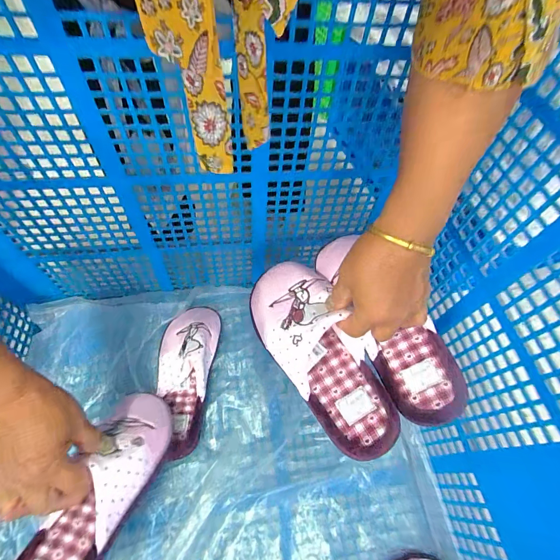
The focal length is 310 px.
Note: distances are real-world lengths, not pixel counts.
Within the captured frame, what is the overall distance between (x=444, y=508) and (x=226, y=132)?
0.536 meters

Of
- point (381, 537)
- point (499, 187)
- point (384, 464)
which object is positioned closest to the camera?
point (499, 187)

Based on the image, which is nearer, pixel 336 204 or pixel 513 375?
pixel 513 375

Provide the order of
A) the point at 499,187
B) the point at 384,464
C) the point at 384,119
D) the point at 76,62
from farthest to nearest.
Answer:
the point at 384,464 > the point at 384,119 > the point at 499,187 > the point at 76,62

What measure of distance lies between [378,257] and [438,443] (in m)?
0.330

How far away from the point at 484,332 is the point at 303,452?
32.5 cm

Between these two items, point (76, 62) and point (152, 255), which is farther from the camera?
point (152, 255)

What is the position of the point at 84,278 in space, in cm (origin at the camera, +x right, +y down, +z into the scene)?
(-34.0, -0.2, 54.3)

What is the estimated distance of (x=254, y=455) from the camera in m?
0.486

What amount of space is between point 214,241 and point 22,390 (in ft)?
1.000

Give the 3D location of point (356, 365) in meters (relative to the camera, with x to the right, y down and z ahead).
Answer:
(0.087, 0.096, 0.353)

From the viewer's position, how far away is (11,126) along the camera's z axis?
317 mm

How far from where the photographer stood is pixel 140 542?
41.7cm

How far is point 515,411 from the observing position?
0.319m

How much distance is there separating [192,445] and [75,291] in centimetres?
35.0

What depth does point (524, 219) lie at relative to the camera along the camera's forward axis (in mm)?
290

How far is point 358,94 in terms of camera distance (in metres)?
0.338

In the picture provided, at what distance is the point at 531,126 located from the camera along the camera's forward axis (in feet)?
0.904

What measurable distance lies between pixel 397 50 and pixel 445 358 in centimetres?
31.2

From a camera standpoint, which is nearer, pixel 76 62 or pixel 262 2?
pixel 262 2

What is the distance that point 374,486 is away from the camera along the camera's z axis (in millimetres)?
476

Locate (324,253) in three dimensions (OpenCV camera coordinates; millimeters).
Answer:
(63, -37, 442)

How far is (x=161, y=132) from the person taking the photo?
34.0cm
